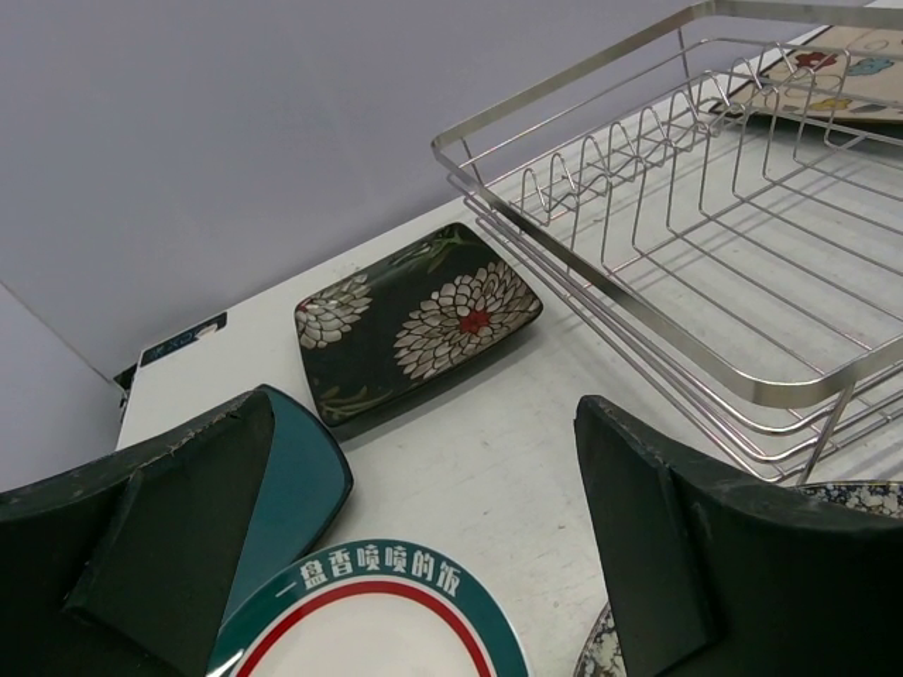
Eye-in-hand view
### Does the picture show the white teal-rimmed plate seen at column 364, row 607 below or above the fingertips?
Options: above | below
below

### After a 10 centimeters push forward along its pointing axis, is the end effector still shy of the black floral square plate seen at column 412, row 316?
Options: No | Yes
Yes

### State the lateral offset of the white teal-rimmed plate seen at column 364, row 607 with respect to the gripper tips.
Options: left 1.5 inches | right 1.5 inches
left 1.5 inches

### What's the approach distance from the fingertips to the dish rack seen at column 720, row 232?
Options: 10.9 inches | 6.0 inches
10.9 inches

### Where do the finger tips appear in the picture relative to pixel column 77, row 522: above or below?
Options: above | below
above

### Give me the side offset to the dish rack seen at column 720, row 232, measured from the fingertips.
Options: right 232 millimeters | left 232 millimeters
right 232 millimeters

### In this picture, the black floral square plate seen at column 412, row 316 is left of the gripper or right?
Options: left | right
left

